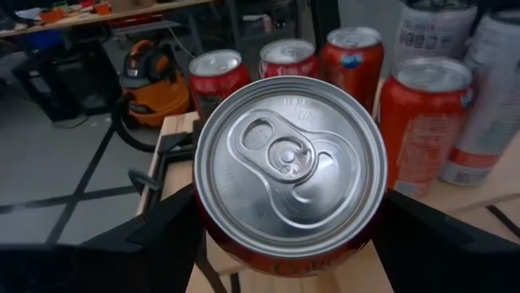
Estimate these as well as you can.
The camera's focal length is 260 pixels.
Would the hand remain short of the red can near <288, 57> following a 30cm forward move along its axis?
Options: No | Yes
No
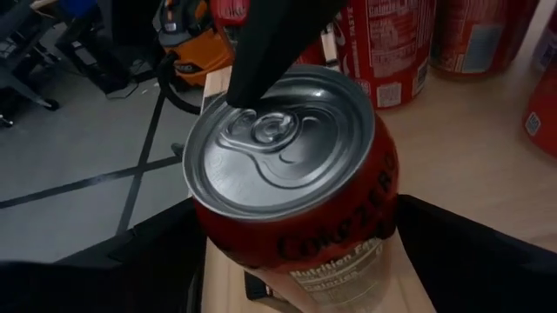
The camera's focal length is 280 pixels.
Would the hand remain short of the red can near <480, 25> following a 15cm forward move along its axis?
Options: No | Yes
No
